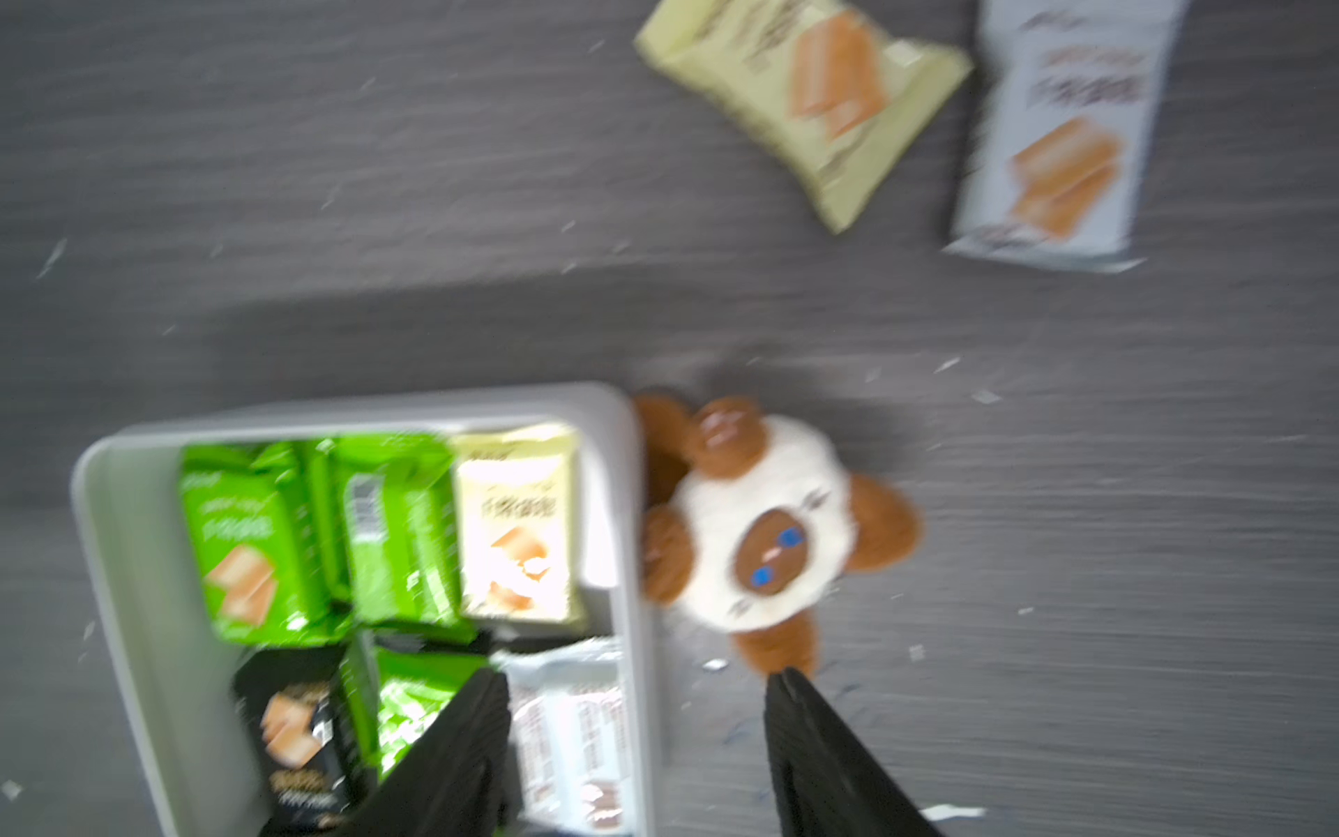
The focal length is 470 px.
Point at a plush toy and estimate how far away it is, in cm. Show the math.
Position in the image: (764, 518)
Edges: (683, 610), (807, 424)
Apparent size = √((807 − 683)² + (610 − 424)²) = 224 px
Physical size ≈ 7.3 cm
Distance from the camera = focal length × physical size ÷ apparent size = 470 × 7.3 ÷ 224 = 15.3 cm
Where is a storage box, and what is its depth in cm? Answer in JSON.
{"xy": [174, 664], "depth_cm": 17.6}
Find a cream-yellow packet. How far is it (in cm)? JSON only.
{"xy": [830, 91], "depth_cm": 14.7}
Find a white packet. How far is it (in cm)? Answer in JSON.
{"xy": [1071, 56], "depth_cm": 14.0}
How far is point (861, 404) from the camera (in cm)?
17.6
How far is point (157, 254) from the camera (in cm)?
20.6
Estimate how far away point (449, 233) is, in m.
0.187
